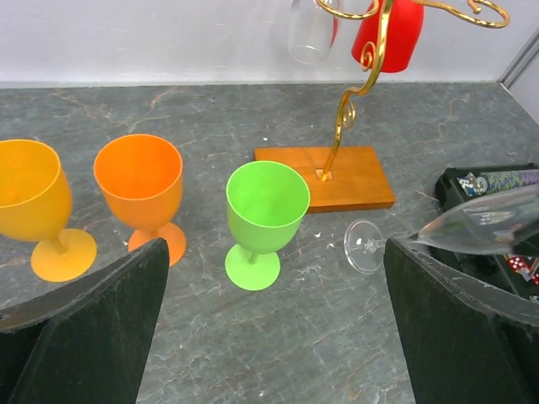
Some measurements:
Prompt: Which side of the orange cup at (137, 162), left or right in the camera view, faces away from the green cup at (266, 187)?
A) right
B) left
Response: B

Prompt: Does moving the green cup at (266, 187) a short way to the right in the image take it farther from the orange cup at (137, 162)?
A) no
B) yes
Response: B

